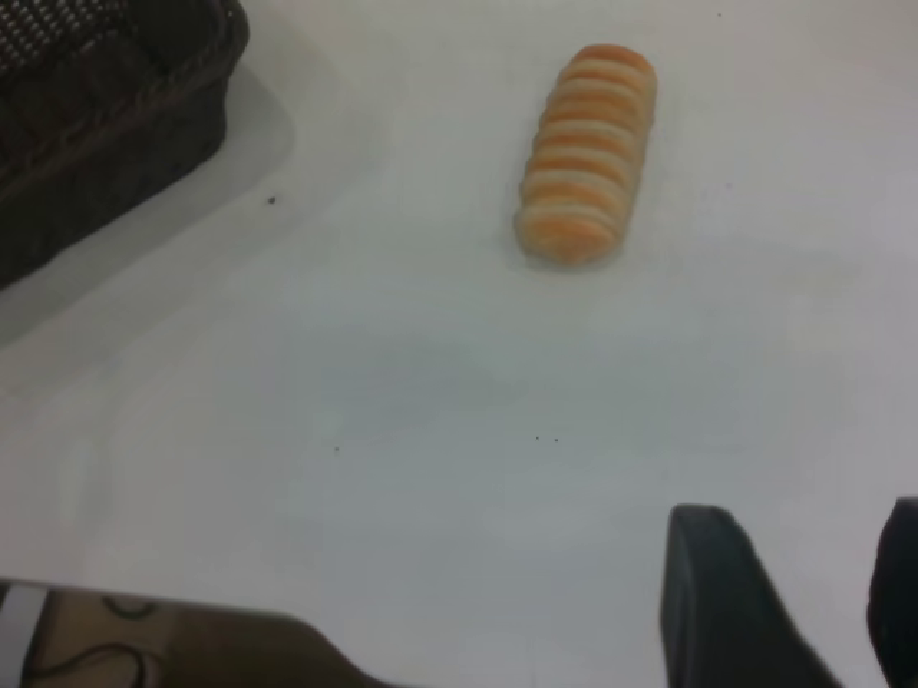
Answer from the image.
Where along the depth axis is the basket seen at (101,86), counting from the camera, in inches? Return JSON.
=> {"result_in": 20.7}
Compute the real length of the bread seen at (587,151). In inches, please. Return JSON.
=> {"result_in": 5.3}
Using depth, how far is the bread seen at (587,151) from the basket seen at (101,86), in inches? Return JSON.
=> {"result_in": 11.5}
